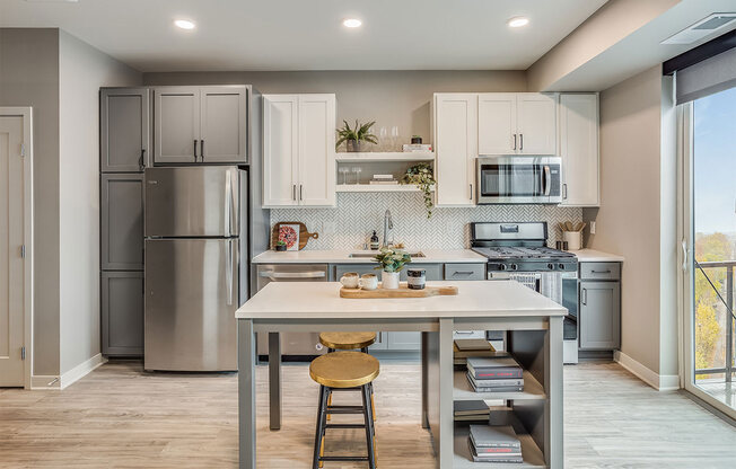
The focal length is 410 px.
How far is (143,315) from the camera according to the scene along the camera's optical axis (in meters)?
3.57

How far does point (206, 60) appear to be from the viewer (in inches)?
151

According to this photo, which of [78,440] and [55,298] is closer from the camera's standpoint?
[78,440]

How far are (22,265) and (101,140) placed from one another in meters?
1.19

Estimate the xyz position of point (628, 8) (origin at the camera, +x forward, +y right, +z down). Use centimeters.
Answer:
(259, 164, -143)

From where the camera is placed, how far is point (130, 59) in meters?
3.82

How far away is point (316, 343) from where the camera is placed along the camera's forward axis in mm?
3662

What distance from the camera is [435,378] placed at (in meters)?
2.11

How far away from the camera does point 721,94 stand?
2732 mm

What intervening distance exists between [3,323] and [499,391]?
11.9ft

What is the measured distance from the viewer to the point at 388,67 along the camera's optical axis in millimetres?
4070

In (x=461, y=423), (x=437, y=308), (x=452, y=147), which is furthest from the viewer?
(x=452, y=147)

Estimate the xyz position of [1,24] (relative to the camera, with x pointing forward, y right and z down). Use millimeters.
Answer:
(3037, -2711, -1558)

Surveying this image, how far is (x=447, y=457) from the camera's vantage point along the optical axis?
6.29 feet

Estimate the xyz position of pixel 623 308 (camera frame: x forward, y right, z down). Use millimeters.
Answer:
(3562, 2219, 642)

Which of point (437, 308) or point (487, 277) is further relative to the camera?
point (487, 277)

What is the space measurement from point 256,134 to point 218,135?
328 millimetres

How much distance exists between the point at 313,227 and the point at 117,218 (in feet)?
5.76

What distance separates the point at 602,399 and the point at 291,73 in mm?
3927

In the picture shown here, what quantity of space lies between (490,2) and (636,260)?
2.34 m

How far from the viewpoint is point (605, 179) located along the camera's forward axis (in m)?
3.82

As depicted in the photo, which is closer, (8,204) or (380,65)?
(8,204)

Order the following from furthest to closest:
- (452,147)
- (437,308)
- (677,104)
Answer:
(452,147)
(677,104)
(437,308)
